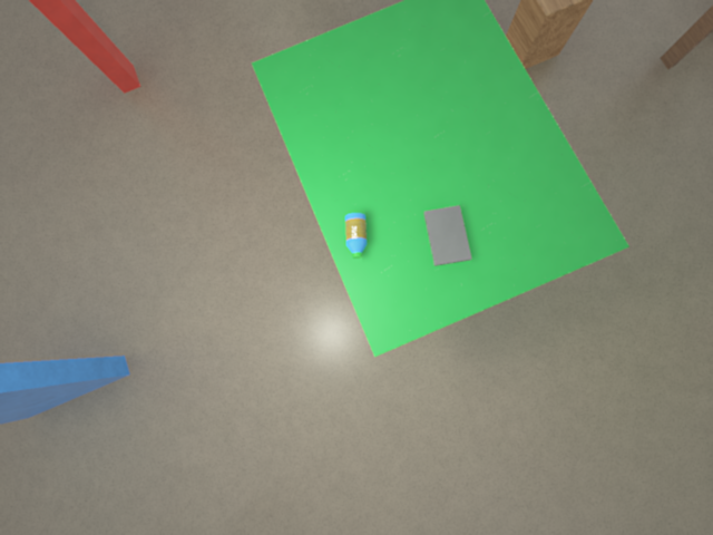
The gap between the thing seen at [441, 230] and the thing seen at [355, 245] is 18 centimetres.
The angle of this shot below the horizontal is 79°.
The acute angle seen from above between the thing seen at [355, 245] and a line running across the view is 87°.
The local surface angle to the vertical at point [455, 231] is 90°.
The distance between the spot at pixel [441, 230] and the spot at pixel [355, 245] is 26 centimetres.
